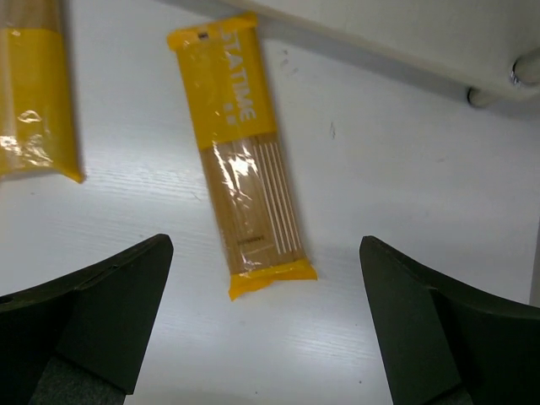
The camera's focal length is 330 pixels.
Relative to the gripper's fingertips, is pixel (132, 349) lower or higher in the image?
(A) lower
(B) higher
(A)
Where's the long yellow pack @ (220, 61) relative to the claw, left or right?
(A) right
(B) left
(B)
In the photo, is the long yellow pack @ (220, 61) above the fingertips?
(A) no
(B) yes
(B)
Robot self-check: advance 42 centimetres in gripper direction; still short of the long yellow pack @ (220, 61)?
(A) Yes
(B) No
(B)
